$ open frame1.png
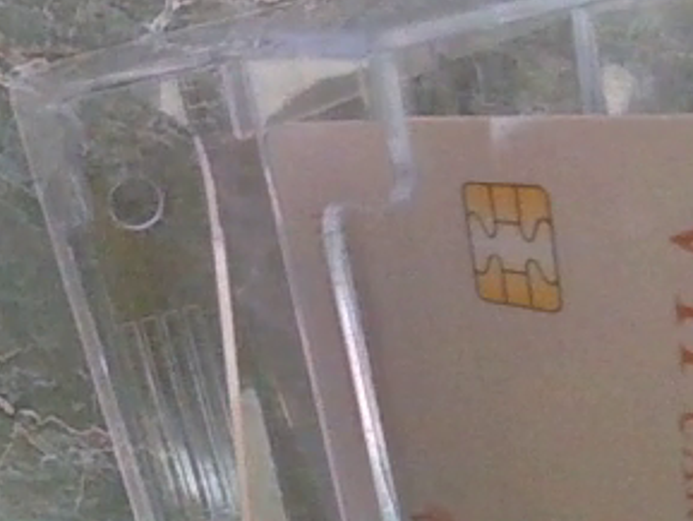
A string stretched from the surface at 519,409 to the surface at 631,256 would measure 2.0 cm.
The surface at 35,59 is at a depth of 11.1 cm.
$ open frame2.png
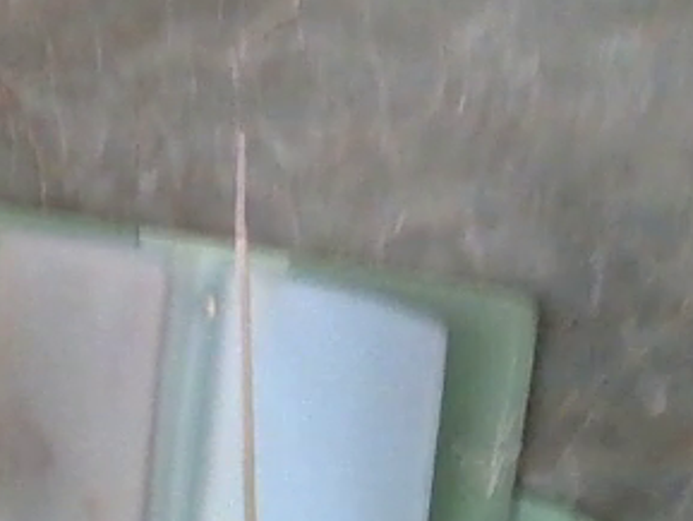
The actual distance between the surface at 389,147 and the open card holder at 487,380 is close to 5.5 cm.
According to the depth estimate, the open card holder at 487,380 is 20.3 cm from the camera.
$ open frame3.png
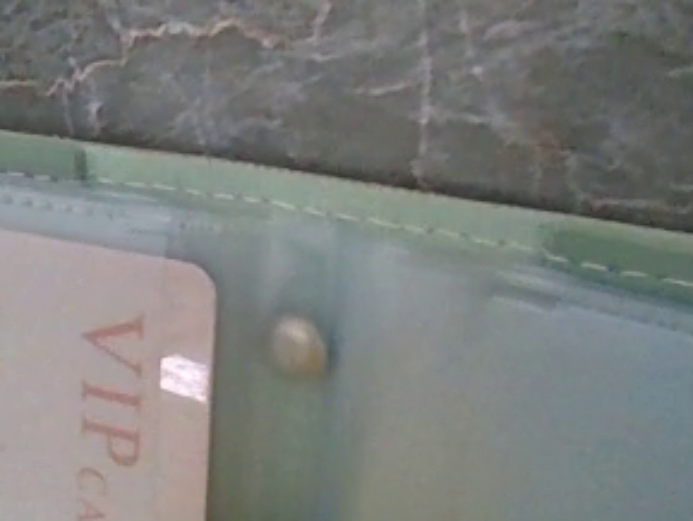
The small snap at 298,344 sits 8.8 cm from the camera.
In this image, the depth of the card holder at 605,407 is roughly 8.0 cm.
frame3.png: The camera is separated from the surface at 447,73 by 8.0 cm.
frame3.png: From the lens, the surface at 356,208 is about 8.4 cm away.
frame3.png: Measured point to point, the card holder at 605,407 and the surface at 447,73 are 3.1 cm apart.
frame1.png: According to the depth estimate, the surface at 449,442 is 9.5 cm from the camera.
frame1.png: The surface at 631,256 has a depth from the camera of 7.2 cm.
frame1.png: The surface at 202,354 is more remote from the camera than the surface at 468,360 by 3.8 cm.
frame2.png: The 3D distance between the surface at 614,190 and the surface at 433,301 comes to 4.4 cm.
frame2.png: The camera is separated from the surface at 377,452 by 20.6 cm.
